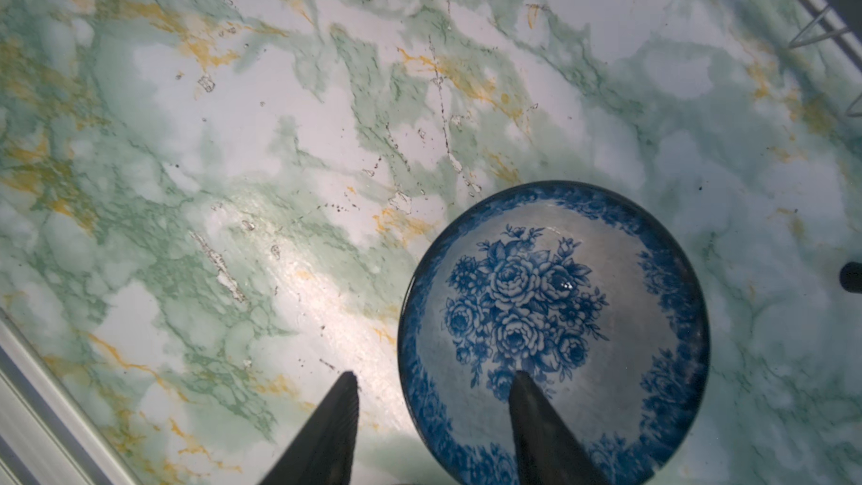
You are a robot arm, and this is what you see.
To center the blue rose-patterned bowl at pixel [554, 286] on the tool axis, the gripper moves 0.067 m right and 0.021 m down.
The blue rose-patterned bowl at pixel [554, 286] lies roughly 0.099 m from the fingertips.
